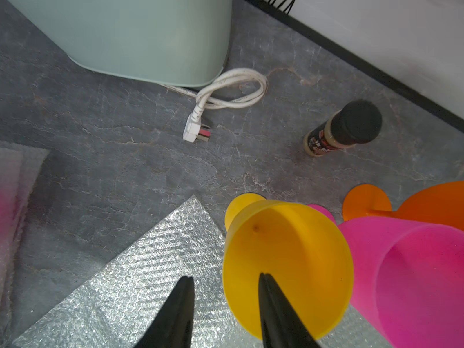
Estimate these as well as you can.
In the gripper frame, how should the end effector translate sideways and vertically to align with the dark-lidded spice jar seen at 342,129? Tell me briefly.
Move 11.4 centimeters to the right and 3.8 centimeters up.

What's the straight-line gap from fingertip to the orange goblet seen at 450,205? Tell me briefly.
That's about 20.6 centimeters.

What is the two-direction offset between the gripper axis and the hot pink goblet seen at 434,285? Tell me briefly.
Move 16.6 centimeters to the right and 5.7 centimeters down.

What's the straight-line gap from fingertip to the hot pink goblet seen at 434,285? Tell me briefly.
That's about 18.0 centimeters.

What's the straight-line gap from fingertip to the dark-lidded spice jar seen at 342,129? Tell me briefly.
That's about 17.8 centimeters.

